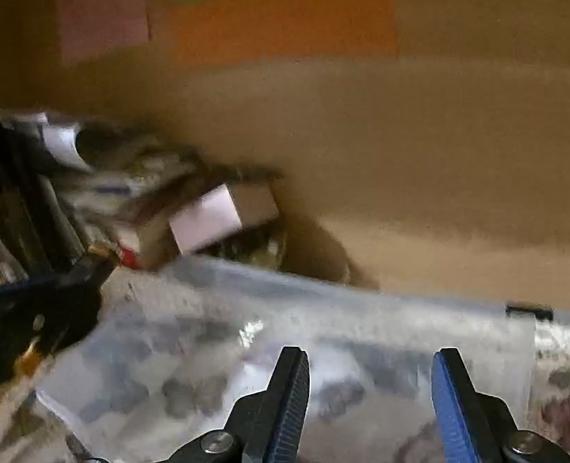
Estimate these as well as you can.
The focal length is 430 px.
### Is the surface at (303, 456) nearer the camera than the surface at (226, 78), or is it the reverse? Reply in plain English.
In this photo, of the surface at (303, 456) and the surface at (226, 78), the one closer to the camera is the surface at (303, 456).

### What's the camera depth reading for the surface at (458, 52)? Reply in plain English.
The surface at (458, 52) appears at a camera distance of 27.5 cm.

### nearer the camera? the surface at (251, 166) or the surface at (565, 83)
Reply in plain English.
The surface at (251, 166) and the surface at (565, 83) differ in depth, and the closer of them is the surface at (565, 83).

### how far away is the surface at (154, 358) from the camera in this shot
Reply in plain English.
From the look of it, the surface at (154, 358) is 33.3 cm from the camera.

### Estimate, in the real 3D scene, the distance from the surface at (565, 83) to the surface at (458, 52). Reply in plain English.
The actual distance between the surface at (565, 83) and the surface at (458, 52) is close to 8.2 cm.

